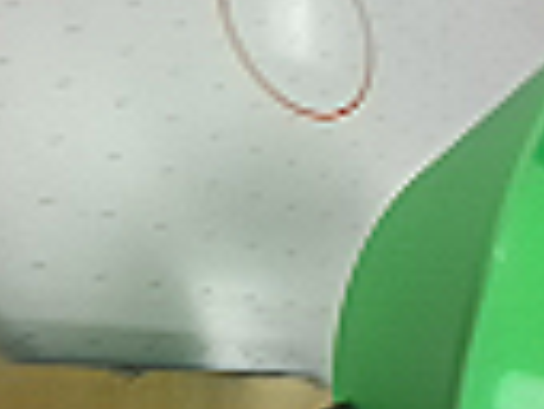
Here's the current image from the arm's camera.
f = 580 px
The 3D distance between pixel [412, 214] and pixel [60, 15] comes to 19.7 centimeters.
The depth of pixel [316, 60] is 35.1 centimeters.
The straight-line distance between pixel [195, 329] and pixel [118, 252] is 4.8 centimeters.
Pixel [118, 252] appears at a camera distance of 23.8 centimeters.
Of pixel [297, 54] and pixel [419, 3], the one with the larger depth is pixel [419, 3].
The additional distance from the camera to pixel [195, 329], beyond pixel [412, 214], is 13.5 centimeters.
